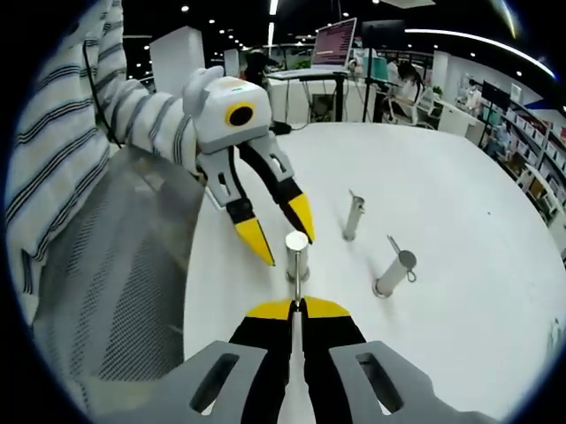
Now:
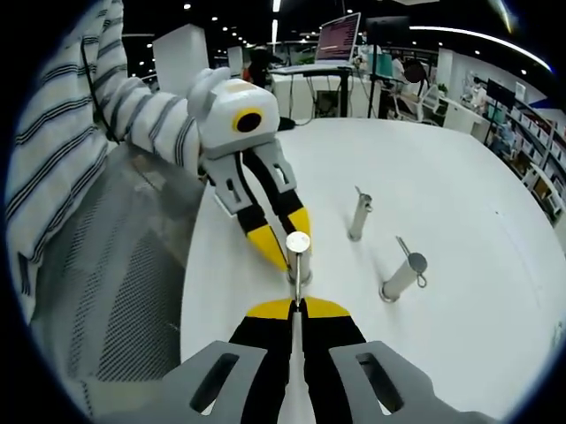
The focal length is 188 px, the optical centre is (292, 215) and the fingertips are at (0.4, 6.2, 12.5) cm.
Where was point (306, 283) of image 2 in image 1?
[303, 280]
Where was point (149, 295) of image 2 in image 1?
[151, 295]
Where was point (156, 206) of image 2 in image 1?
[155, 206]
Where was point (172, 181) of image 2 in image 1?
[172, 183]
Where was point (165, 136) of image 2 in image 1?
[164, 135]
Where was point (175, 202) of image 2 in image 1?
[175, 203]
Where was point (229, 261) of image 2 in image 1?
[229, 262]
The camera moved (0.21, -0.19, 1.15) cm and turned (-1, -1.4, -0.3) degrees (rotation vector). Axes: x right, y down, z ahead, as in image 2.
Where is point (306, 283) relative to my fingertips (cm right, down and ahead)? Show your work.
In image 1: (303, 280)
Lens distortion: small
Without the rotation = (303, 280) rotated by (1, 1.4, 0.3) degrees = (307, 277)
Disparity in y = 277 − 283 = -6 px, too small to triangulate
Depth ≈ 18.4 cm
Right of the camera ≈ 1.5 cm
Down from the camera ≈ 7.0 cm
From the fingertips = (right, down, depth) − fingertips = (1.5, 7.0, 18.4) − (0.4, 6.2, 12.5) = (1.1, 0.8, 5.9) cm
Between the fingers? no
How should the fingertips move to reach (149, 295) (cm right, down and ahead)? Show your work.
In image 1: (151, 295)
Lens distortion: too large to triangulate
Depth ≈ 16.2 cm
Right of the camera ≈ -17.1 cm
Down from the camera ≈ 9.6 cm
From the fingertips = (right, down, depth) − fingertips = (-17.1, 9.6, 16.2) − (0.4, 6.2, 12.5) = (-17.5, 3.4, 3.7) cm
Between the fingers? no
